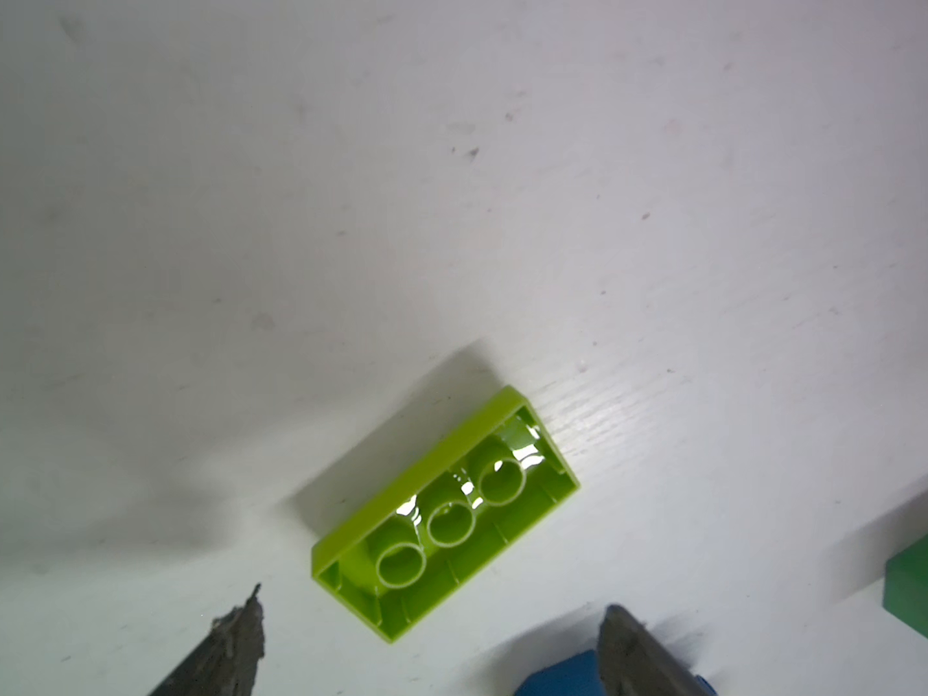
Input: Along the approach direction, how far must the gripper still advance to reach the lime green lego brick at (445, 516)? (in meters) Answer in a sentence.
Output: The approach depth from the fingertips to the lime green lego brick at (445, 516) is about 0.026 m.
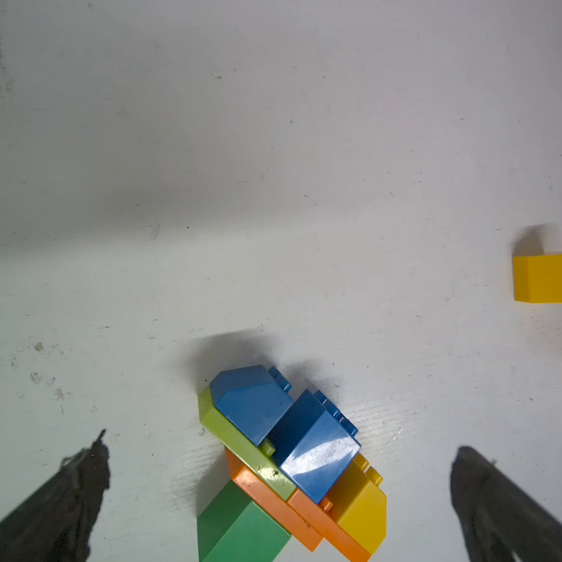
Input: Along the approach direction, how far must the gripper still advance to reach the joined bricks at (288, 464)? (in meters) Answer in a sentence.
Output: The approach depth from the fingertips to the joined bricks at (288, 464) is about 0.060 m.
